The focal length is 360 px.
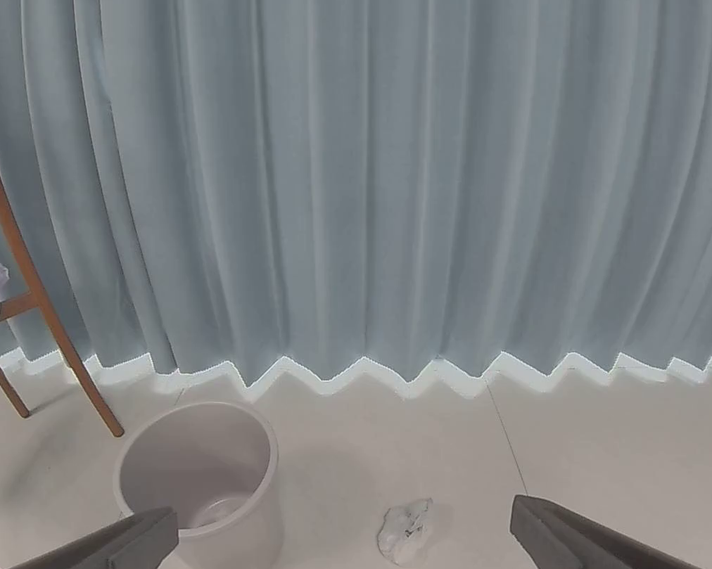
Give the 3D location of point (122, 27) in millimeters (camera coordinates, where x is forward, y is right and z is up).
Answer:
(539, -425, 494)

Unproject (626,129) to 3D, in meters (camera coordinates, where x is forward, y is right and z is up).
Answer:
(0.622, 0.544, 0.329)

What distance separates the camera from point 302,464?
2.221ft

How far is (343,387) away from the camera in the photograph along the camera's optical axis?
893 millimetres

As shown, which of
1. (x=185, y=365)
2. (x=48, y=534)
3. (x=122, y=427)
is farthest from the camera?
(x=185, y=365)

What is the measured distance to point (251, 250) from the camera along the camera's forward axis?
788 mm

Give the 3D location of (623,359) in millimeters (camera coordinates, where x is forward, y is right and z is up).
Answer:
(962, 833, -209)

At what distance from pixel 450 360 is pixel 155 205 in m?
0.787

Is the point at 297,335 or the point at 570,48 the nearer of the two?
the point at 570,48

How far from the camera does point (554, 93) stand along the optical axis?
64.0 cm

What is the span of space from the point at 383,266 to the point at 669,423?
0.851 m

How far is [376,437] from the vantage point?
74.6cm

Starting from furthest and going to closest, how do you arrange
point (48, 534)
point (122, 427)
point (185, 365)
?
point (185, 365), point (122, 427), point (48, 534)

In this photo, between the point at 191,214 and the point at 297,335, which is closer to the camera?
the point at 191,214

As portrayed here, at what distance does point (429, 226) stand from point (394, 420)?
433mm

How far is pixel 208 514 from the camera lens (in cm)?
55.5

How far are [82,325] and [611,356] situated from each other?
4.813 ft

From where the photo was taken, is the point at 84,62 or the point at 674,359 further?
the point at 674,359

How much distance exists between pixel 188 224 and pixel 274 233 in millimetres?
193

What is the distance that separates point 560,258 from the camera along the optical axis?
76.9 centimetres

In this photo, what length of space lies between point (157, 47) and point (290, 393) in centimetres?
82.2

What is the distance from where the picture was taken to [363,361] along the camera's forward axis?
967 mm

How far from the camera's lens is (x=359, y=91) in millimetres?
683
